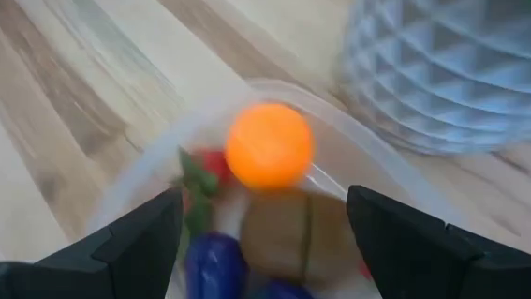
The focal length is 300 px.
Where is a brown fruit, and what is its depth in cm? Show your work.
Position in the image: (297, 240)
Edges: (293, 280), (308, 192)
Span in pixels = √((308 − 293)² + (280 − 192)²) = 89 px
True span ≈ 4.4 cm
Depth = focal length × true span / span in pixels = 300 × 4.4 / 89 = 14.8 cm
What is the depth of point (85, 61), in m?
0.269
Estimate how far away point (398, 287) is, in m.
0.078
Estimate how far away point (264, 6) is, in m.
0.264
